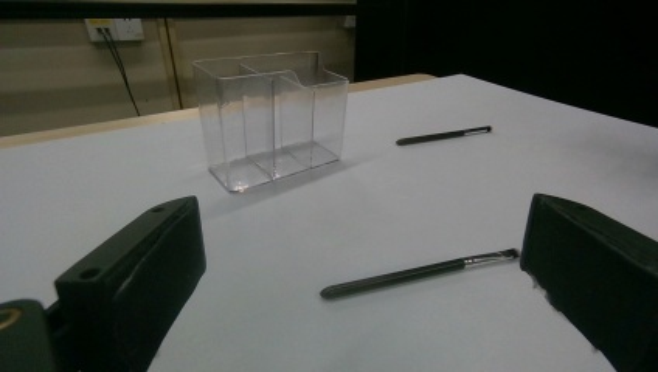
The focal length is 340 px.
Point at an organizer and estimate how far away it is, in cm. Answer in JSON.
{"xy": [272, 99], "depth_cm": 26.6}
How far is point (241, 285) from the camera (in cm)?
21.0
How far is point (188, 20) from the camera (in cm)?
131.8
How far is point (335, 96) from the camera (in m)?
0.31
